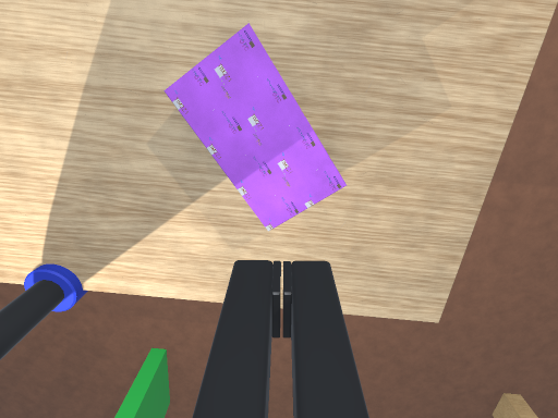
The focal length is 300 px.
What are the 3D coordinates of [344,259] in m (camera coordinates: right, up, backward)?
(0.110, -0.085, -0.495)

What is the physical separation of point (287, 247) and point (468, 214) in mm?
286

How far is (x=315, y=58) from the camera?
38.5 centimetres

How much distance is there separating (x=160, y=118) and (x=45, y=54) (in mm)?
164

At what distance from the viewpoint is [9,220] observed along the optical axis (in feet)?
1.599

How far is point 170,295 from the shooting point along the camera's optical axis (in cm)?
53.4

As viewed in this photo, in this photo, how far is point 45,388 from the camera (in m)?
1.818

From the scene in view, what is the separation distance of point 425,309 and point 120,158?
1.858 feet

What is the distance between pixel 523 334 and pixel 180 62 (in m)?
2.015

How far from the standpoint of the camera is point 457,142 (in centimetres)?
41.9

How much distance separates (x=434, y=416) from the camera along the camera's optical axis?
5.921 feet

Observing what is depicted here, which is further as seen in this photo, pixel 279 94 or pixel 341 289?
pixel 341 289

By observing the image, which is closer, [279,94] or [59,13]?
[279,94]

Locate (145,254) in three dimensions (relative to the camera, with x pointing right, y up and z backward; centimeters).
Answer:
(-22.7, -7.7, -50.4)

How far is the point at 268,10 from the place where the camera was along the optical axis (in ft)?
1.204

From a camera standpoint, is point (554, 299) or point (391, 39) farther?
point (554, 299)

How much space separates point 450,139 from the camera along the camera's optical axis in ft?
1.372
